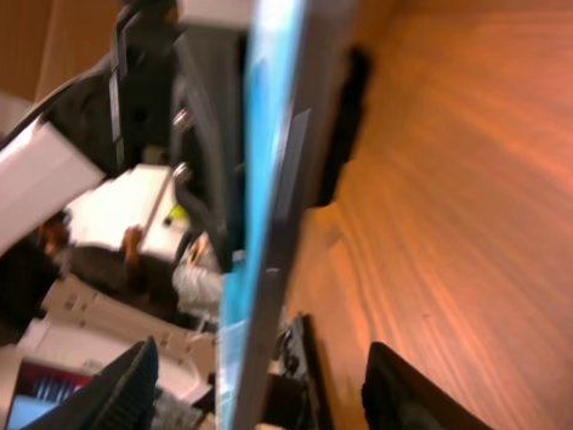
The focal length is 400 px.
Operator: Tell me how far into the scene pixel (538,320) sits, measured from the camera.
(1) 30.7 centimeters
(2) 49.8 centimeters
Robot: 1
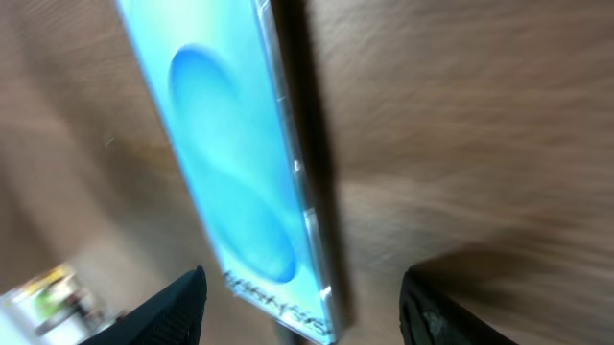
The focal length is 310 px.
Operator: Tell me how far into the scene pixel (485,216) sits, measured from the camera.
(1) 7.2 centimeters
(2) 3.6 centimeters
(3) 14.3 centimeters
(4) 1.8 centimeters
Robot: 1
